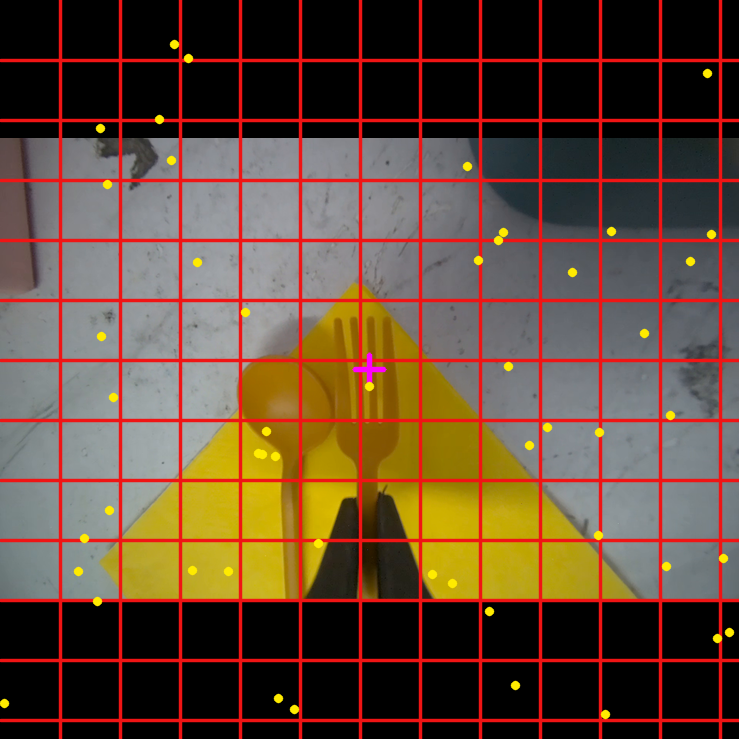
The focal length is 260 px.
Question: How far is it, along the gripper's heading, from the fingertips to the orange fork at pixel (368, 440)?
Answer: 6 millimeters

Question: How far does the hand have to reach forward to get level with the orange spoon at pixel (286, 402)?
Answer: 26 millimeters

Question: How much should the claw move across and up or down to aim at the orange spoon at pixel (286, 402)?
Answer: Left: 30 millimeters, up: 27 millimeters

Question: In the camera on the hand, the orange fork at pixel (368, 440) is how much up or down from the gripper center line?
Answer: Up: 25 millimeters

